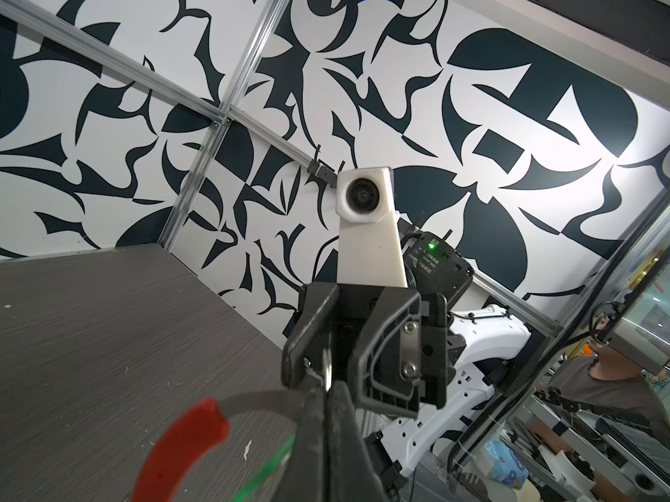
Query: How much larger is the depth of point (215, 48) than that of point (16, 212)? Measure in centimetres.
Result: That's about 17 cm.
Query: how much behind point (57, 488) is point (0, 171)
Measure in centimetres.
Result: Around 13 cm, I think.
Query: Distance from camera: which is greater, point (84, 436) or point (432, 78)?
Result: It's point (432, 78).
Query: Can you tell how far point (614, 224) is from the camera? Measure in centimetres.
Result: About 64 cm from the camera.
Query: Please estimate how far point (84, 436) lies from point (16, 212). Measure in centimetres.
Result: It's about 42 cm.
